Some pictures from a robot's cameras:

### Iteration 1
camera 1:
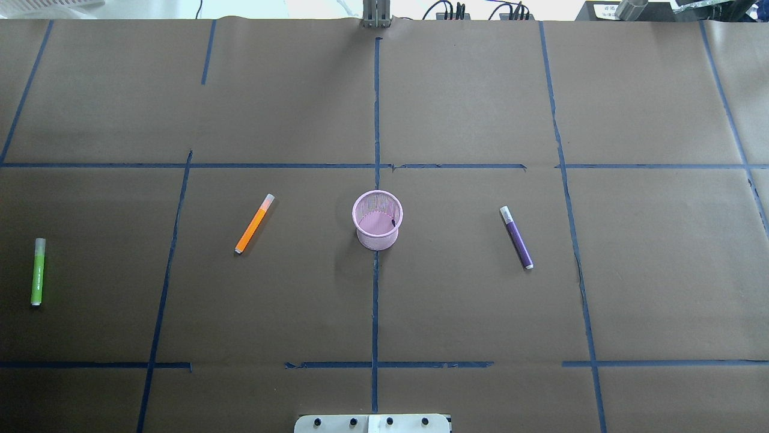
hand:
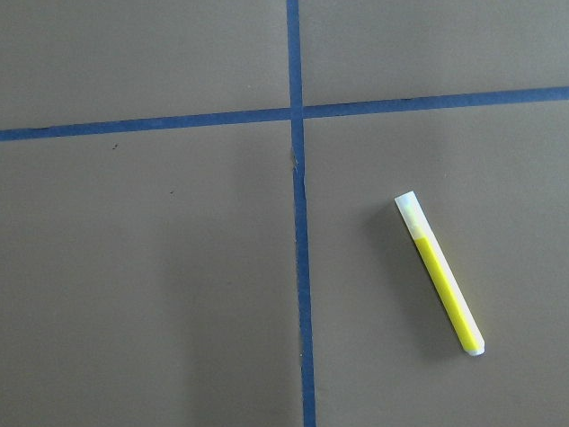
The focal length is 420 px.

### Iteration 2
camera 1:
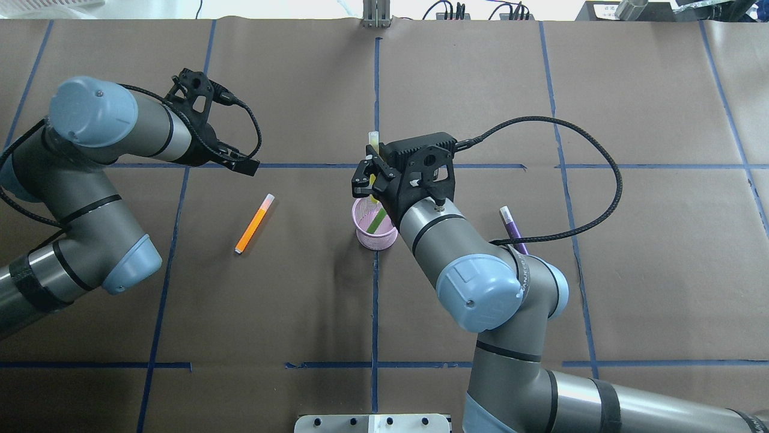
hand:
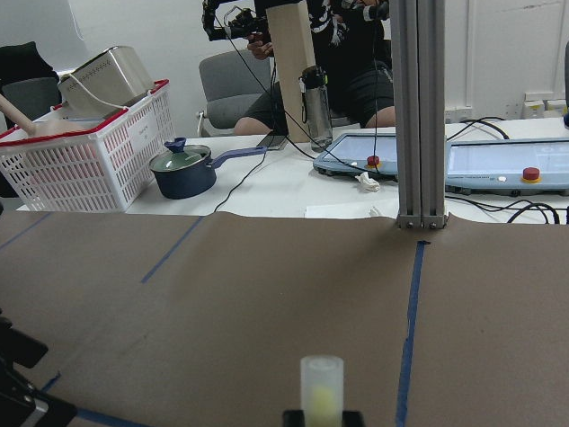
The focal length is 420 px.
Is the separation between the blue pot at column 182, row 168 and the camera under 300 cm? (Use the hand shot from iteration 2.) Yes.
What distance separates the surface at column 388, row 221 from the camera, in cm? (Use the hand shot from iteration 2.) 65.3 cm.
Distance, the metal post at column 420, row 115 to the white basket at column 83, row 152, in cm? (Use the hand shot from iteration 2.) 80.2 cm.
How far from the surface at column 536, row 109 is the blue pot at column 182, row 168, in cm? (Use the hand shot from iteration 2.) 194.5 cm.
